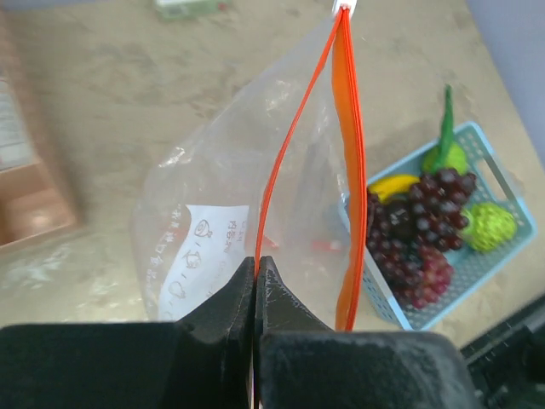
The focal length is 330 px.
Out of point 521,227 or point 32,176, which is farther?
point 521,227

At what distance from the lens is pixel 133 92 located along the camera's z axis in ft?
1.54

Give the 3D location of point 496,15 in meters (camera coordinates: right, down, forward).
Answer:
(0.461, -0.402, 0.688)

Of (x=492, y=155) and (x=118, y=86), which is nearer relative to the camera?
(x=118, y=86)

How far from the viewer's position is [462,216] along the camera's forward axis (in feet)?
1.53

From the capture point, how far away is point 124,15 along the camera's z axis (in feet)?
1.59

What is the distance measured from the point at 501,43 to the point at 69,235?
34.50 inches

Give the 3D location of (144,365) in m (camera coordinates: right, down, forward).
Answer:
(-0.012, 0.014, 0.030)

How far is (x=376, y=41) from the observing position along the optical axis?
0.61m

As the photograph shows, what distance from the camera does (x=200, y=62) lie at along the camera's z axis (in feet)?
1.66

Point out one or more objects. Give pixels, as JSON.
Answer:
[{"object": "zip-top bag", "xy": [213, 213]}]

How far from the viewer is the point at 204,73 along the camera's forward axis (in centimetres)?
50.3

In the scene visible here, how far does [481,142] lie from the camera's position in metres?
0.53

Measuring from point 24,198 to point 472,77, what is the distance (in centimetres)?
78.9

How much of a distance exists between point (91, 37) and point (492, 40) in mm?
777

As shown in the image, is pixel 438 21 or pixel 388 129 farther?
pixel 438 21

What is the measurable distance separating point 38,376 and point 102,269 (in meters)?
0.44

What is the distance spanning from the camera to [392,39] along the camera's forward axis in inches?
24.36
